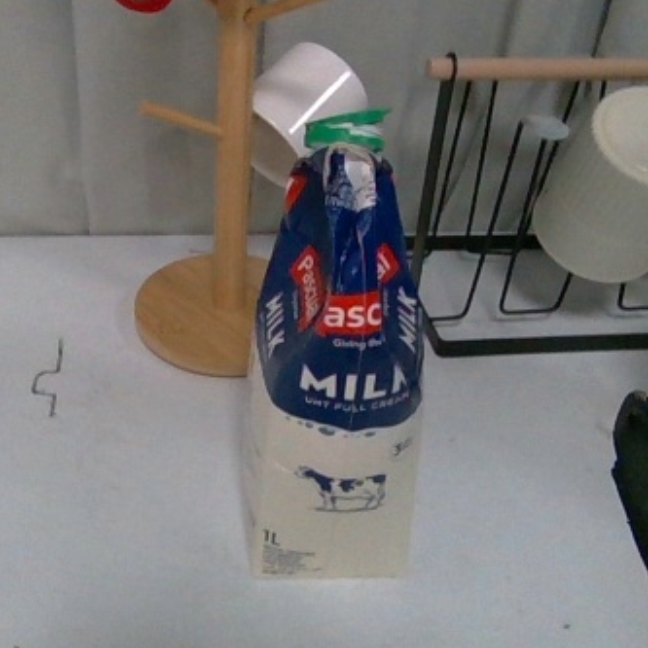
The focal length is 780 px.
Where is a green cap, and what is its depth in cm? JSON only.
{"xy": [360, 129], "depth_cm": 29.3}
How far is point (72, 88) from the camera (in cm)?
53.9
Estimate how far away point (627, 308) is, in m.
0.543
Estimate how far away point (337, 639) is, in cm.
33.8
